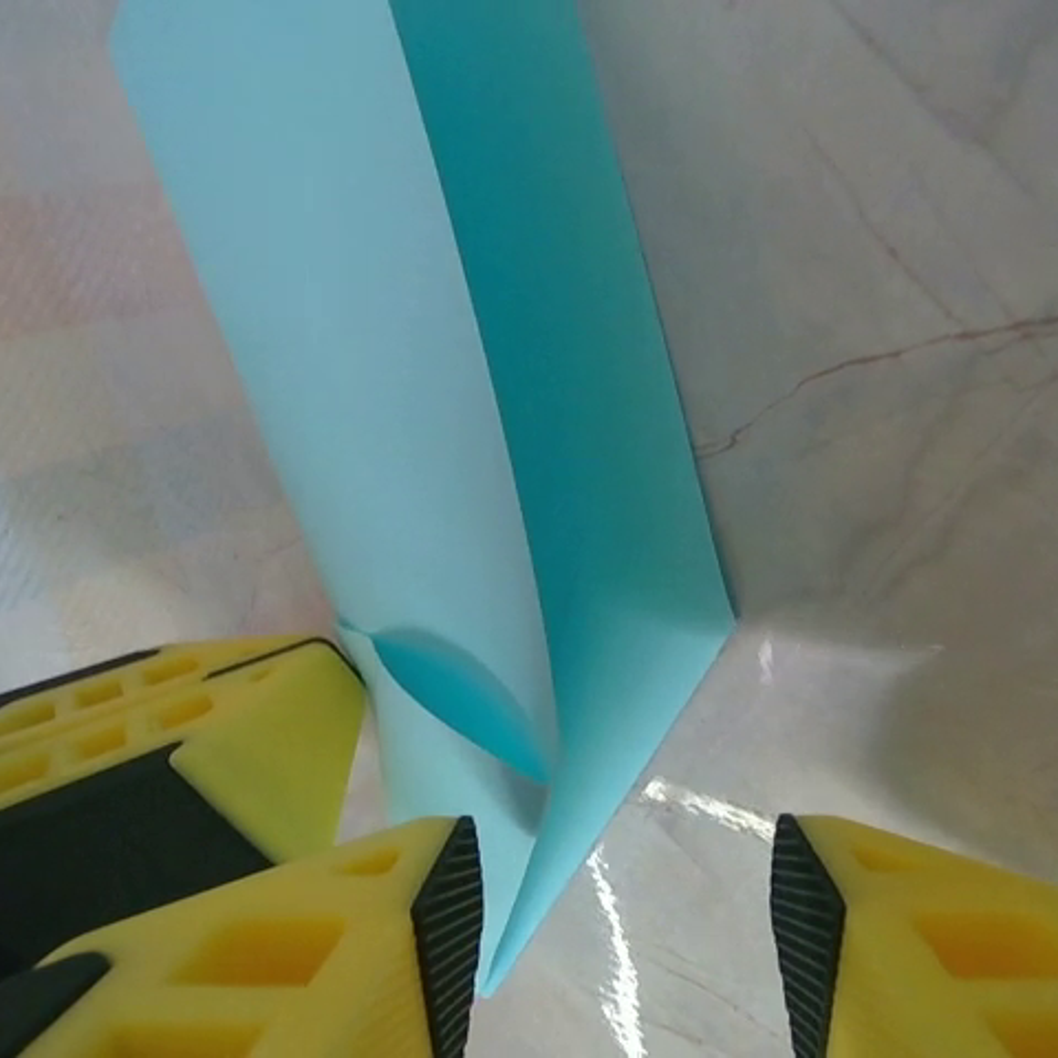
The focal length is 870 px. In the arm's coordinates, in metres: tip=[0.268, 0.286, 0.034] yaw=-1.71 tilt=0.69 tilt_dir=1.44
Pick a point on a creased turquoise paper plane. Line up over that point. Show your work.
Creased turquoise paper plane: pixel (393, 177)
Spot straight below the gripper: (744, 741)
Error right in the picture: about -0.047 m
Error up in the picture: about 0.065 m
Picture right, in the arm's axes = (cos(yaw), sin(yaw)) = (cos(-1.71), sin(-1.71)) = (-0.139, -0.990)
Picture up, in the arm's axes = (-sin(yaw), cos(yaw)) = (0.990, -0.139)
Move = error right * picture right + error up * picture up = -0.047 * (-0.139, -0.990) + 0.065 * (0.990, -0.139) = (0.071, 0.037) m
Goal = tip + move = (0.268, 0.286) + (0.071, 0.037) = (0.339, 0.323) m
Length of the move = sqrt(0.071^2 + 0.037^2) = 0.080 m
Lined up before moving (within 0.02 m)? 0.080 >= 0.02, so no
